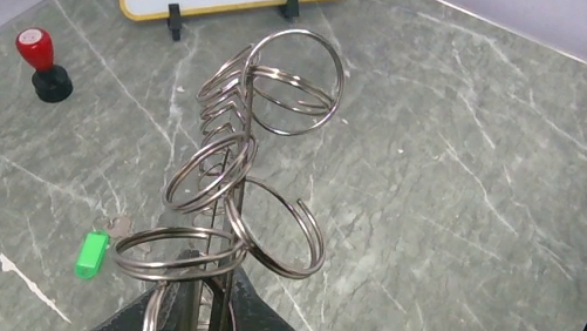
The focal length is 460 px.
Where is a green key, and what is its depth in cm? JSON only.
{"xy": [95, 245], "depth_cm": 41.8}
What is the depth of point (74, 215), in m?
0.44
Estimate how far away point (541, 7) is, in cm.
58.2
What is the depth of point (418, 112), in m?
0.50
